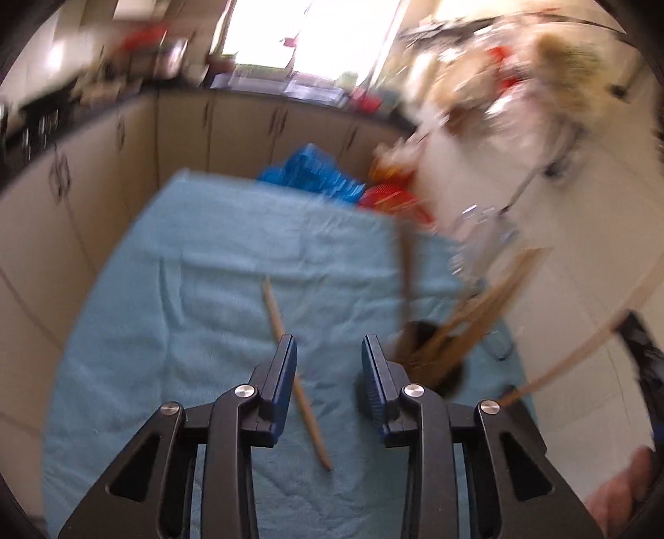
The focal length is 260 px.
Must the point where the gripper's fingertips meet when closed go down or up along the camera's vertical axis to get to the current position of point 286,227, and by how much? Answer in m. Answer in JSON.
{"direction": "up", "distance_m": 0.116}

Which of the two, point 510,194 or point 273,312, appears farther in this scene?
point 510,194

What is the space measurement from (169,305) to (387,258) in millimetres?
347

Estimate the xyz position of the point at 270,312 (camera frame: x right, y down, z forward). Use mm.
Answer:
(-71, 43, 296)

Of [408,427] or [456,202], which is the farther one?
[456,202]

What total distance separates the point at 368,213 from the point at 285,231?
0.202 metres

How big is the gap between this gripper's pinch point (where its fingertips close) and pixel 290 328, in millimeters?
169

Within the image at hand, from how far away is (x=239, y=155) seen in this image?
1.218 meters

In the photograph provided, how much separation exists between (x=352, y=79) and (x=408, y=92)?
0.430 metres

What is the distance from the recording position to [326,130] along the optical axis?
1162 millimetres

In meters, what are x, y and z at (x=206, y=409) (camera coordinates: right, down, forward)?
(-0.041, 0.044, 0.069)

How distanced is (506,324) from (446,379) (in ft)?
1.104

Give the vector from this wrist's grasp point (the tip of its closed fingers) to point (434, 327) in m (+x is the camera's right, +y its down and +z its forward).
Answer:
(0.100, 0.014, 0.096)

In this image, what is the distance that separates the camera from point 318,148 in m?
1.231

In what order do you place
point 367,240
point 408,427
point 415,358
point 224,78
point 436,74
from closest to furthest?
point 408,427
point 415,358
point 367,240
point 436,74
point 224,78

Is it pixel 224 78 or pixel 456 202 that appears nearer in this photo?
pixel 456 202

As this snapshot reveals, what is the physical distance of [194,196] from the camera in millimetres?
395

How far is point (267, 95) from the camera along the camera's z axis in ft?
3.272

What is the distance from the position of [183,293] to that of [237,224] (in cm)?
15.2

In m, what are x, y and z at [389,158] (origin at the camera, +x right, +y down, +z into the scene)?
(0.270, -0.547, 1.069)

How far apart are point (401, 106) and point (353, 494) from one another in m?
1.818

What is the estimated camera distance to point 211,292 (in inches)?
11.26

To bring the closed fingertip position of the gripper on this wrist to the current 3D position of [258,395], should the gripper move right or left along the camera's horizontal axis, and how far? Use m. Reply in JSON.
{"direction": "left", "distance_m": 0.023}

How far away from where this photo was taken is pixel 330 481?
0.611ft

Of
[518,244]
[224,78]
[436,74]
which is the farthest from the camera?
[224,78]

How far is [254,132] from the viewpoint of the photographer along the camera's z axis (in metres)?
1.135

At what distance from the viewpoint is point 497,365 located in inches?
13.64
